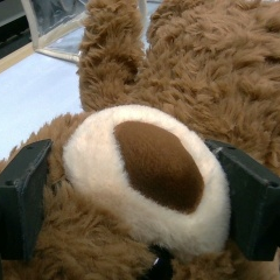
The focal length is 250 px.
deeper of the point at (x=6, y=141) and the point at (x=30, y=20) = point at (x=30, y=20)
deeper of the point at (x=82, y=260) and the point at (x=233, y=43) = point at (x=233, y=43)
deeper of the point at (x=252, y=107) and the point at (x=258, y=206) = point at (x=252, y=107)
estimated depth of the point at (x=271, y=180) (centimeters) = 7.4
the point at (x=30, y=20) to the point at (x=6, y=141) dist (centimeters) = 20.4
